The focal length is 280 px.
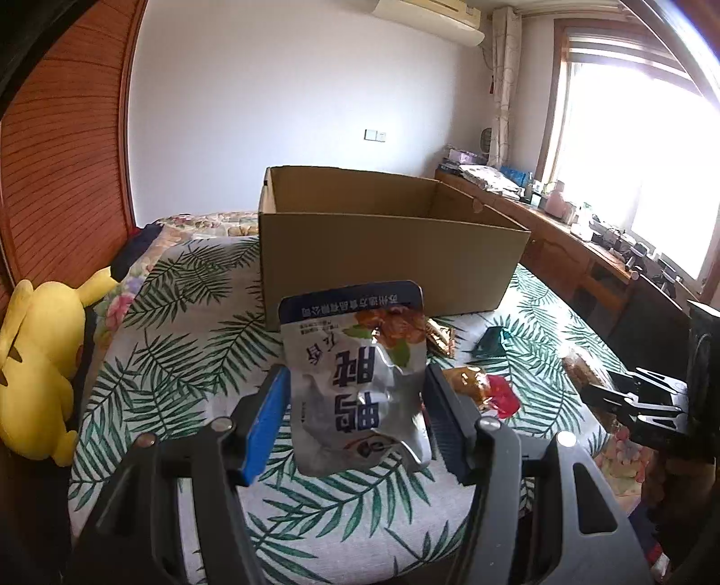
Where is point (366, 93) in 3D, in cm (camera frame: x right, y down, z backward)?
(5.9, -152.7, -164.0)

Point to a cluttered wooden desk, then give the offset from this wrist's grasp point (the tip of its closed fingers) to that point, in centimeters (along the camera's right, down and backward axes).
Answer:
(585, 234), offset (120.6, -37.8, -93.6)

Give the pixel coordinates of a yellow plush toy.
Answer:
[41, 374]

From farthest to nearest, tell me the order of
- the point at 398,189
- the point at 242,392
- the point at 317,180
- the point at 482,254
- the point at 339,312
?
the point at 398,189 > the point at 317,180 > the point at 482,254 > the point at 242,392 > the point at 339,312

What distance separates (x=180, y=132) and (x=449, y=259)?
2.103 metres

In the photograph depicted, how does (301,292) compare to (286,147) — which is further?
(286,147)

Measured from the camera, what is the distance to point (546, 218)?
1282 millimetres

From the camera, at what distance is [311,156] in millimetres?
1845

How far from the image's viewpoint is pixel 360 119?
1.759 metres

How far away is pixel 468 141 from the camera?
2048 millimetres

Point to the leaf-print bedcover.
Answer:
(180,324)

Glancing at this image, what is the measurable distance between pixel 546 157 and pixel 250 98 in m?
2.121

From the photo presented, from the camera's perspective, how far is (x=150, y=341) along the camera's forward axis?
0.224 m

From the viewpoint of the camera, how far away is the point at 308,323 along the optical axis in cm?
12.5

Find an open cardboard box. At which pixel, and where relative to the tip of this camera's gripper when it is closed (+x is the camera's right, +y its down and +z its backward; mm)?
(387,257), offset (27, -73, -120)

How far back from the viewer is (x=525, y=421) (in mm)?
210

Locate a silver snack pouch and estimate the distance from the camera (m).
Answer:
(360, 383), 0.107 m

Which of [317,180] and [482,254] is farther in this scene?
[317,180]

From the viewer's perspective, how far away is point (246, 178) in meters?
1.796

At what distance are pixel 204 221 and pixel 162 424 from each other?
1.163 m

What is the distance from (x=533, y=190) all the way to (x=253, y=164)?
1.992 metres

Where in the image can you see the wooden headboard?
(63, 158)

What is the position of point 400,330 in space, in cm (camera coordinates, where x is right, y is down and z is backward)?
(1.9, 1.3, -12.0)
